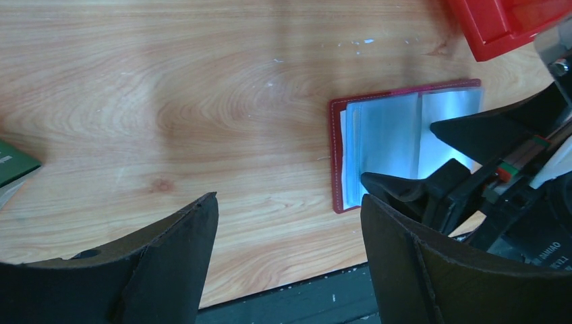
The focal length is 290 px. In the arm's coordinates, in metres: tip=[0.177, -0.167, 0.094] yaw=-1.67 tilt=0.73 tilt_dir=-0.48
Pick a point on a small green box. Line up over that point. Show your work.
Small green box: pixel (20, 165)
Where the gripper would land: (252, 162)
Error right in the picture ≈ -0.141 m
Error up in the picture ≈ 0.010 m
Picture right, in the arm's axes = (cos(yaw), sin(yaw)) = (cos(-1.67), sin(-1.67)) = (-0.099, -0.995)
Picture up, in the arm's axes = (-sin(yaw), cos(yaw)) = (0.995, -0.099)
Move = error right × picture right + error up × picture up = -0.141 × (-0.099, -0.995) + 0.010 × (0.995, -0.099) = (0.024, 0.139) m
Goal = tip + move = (0.177, -0.167) + (0.024, 0.139) = (0.201, -0.028) m
Distance to move = √(0.024² + 0.139²) = 0.141 m
Lined up already (within 0.02 m)? 0.141 ≥ 0.02, so no
